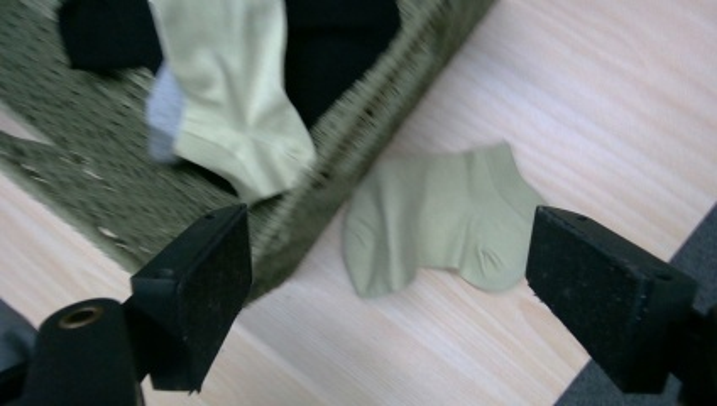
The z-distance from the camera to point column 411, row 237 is 0.259 m.
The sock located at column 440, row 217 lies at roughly 0.256 m from the camera.
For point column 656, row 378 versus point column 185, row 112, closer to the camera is point column 656, row 378.
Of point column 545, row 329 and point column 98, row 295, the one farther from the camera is point column 98, row 295.
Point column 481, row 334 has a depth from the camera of 0.253 m.
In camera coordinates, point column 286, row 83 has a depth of 0.261 m.
